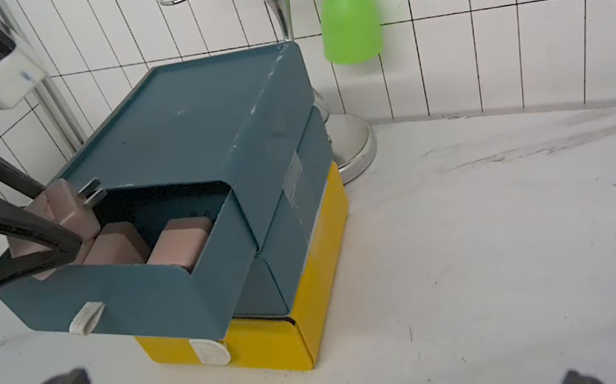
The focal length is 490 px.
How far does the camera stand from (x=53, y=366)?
0.598m

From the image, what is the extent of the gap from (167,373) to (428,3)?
1.716 ft

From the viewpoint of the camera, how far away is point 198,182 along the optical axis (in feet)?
1.195

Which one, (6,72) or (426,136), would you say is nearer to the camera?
(6,72)

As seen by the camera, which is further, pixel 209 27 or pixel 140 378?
pixel 209 27

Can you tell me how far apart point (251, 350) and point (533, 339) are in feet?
0.844

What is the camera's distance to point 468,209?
0.565 meters

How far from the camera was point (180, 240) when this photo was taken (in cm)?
38.2

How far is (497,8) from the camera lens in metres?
0.609

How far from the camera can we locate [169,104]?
1.530 ft

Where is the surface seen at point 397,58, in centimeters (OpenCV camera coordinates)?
(13.3, -18.6, 70.0)

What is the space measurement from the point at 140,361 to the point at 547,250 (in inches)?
17.44

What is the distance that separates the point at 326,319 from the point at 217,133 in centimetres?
22.6

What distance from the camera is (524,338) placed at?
0.443 m

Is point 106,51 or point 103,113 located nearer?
point 106,51

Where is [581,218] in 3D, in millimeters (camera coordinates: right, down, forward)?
(287, 24, 509)

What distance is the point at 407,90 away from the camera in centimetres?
73.1

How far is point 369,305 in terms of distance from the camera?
519 mm

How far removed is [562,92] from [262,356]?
0.511m

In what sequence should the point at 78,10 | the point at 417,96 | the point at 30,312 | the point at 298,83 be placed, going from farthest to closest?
1. the point at 78,10
2. the point at 417,96
3. the point at 298,83
4. the point at 30,312

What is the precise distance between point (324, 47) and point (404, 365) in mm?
395

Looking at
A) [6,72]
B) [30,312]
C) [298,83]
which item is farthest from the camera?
[298,83]

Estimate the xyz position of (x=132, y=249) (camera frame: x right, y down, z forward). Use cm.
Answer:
(-13.6, 3.9, 39.5)
